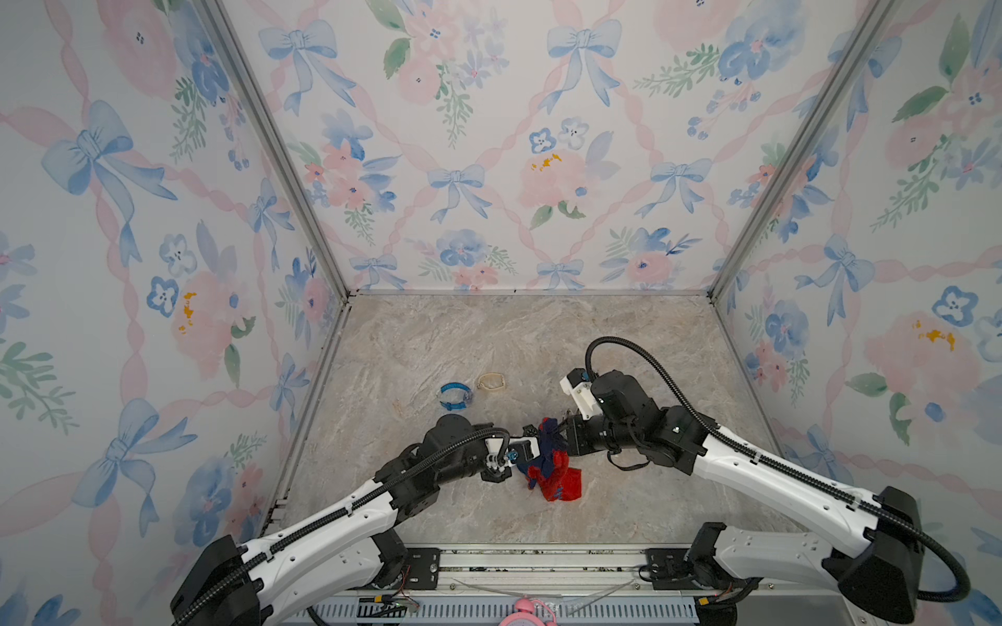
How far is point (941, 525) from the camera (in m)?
0.612
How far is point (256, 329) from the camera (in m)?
0.837
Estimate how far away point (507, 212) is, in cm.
106.3
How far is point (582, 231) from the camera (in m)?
1.109
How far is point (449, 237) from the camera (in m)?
1.123
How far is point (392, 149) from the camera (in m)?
0.921
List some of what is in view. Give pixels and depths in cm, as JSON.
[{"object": "aluminium base rail", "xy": [473, 572], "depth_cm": 76.7}, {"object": "pink round object", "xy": [534, 606], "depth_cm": 72.2}]
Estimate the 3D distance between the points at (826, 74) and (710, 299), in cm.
62.3
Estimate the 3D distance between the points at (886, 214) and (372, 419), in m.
1.140
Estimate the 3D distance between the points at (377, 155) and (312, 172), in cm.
17.1
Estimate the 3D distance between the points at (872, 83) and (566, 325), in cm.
80.6
